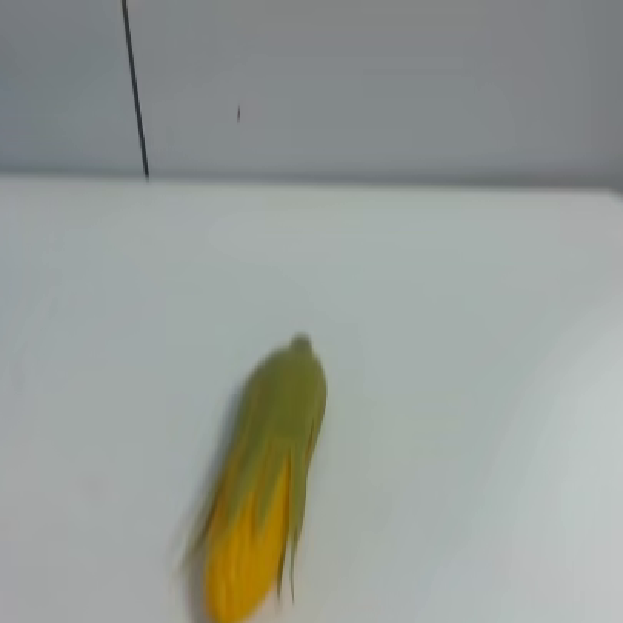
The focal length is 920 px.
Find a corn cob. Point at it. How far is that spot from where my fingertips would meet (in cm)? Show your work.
Where the fingertips would meet: at (395, 612), depth ≈ 12.0 cm
Corn cob: at (259, 482), depth ≈ 48.4 cm
Forward = object depth - fingertip depth = 48.4 - 12.0 = 36.4 cm
Right of the fingertips ≈ -5.7 cm
Down from the fingertips ≈ 2.5 cm
Total distance = sqrt(forward^2 + right^2 + down^2) = sqrt(36.4^2 + (-5.7)^2 + 2.5^2) = 36.9 cm
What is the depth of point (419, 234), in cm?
70.1
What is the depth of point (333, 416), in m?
0.57
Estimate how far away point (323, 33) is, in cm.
64.4
